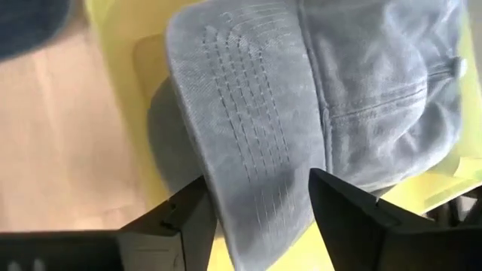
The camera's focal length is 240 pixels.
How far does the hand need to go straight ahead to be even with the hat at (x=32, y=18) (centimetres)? 6.5 cm
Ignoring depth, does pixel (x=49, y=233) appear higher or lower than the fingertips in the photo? lower
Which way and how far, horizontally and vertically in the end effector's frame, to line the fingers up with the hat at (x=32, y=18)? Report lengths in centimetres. left: 14.0 cm, up: 7.1 cm
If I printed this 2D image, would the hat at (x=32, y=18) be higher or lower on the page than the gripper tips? higher
